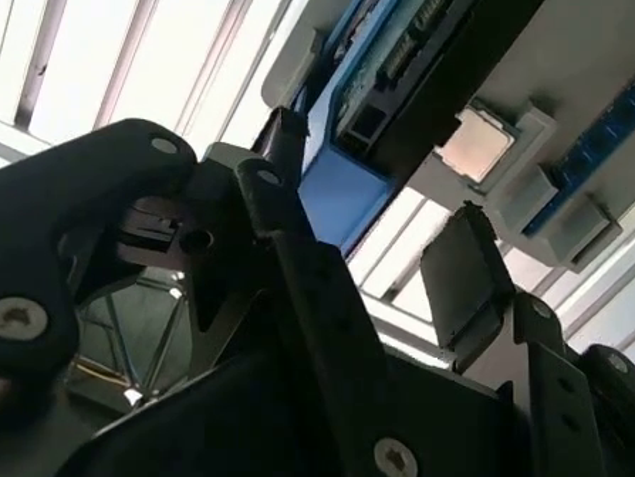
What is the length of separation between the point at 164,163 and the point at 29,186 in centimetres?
2.3

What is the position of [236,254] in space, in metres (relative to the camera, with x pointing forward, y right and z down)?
(0.105, -0.015, 0.003)

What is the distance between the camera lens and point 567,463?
0.252 feet

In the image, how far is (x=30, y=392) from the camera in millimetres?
62

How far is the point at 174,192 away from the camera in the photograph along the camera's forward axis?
101mm

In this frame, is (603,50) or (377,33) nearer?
(377,33)

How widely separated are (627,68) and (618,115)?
0.02 m

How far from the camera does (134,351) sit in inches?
60.98

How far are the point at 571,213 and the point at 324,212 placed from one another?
0.22 metres

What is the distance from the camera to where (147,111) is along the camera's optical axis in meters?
0.31

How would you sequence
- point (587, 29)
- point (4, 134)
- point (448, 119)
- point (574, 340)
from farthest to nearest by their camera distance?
point (574, 340) → point (4, 134) → point (587, 29) → point (448, 119)

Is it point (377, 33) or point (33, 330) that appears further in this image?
point (377, 33)

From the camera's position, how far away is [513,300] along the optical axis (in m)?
0.12

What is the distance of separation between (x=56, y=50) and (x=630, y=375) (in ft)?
0.97

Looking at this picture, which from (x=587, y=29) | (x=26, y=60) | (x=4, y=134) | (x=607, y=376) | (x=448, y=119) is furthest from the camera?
(x=4, y=134)

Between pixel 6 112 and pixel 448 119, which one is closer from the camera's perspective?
pixel 448 119

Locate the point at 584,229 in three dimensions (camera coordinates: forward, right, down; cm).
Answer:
(30.1, 14.5, -0.5)

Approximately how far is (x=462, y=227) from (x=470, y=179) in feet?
0.54

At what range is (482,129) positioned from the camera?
0.28 metres

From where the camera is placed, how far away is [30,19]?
284mm

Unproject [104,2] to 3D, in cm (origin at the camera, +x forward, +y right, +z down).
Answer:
(27.7, -10.5, -11.7)

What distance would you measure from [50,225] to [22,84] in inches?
10.58

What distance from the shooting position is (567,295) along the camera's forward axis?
359mm
